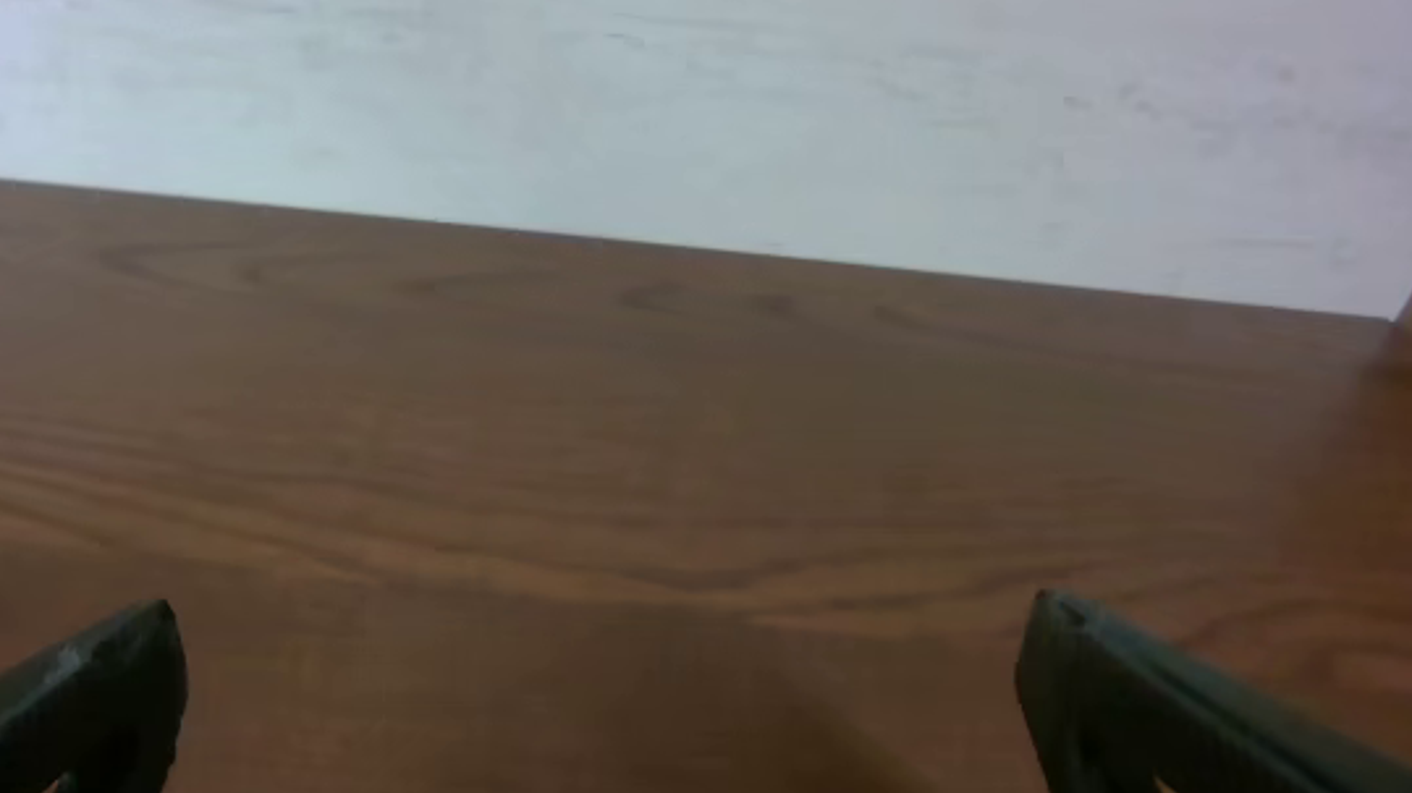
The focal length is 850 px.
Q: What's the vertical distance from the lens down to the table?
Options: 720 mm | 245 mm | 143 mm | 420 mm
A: 245 mm
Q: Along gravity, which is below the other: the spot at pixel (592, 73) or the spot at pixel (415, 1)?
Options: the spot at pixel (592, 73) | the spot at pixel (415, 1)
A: the spot at pixel (592, 73)
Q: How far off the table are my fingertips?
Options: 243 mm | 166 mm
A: 166 mm
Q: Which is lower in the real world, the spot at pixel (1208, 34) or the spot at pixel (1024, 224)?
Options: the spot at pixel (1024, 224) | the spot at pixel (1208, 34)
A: the spot at pixel (1024, 224)
